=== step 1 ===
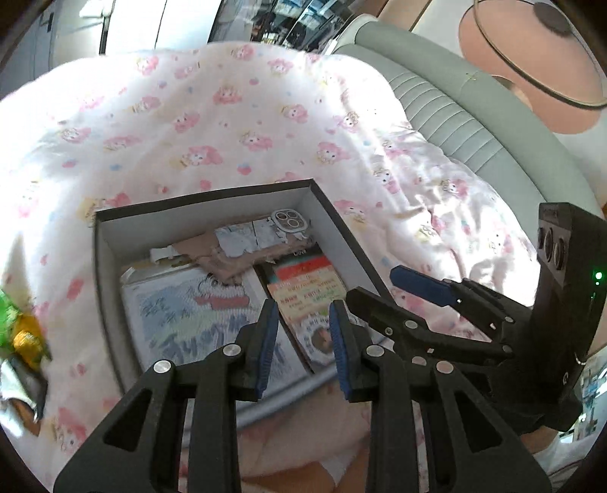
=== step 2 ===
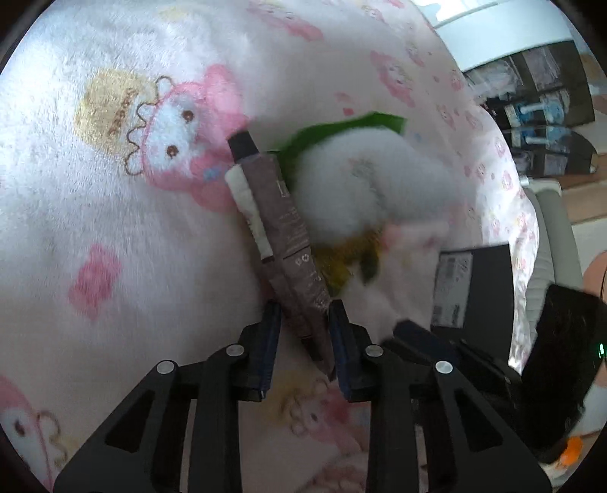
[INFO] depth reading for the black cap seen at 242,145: 0.099 m
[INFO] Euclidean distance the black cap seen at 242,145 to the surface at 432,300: 0.253 m
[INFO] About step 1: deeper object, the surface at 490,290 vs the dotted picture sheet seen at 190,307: the dotted picture sheet seen at 190,307
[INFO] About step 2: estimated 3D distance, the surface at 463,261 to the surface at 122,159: 0.342 m
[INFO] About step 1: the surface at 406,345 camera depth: 0.098 m
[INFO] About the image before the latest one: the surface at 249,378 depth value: 0.069 m
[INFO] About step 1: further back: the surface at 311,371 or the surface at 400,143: the surface at 400,143
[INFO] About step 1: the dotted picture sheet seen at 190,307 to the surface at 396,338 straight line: 0.212 m
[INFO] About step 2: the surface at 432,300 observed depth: 0.238 m
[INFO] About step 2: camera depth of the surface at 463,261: 0.250 m
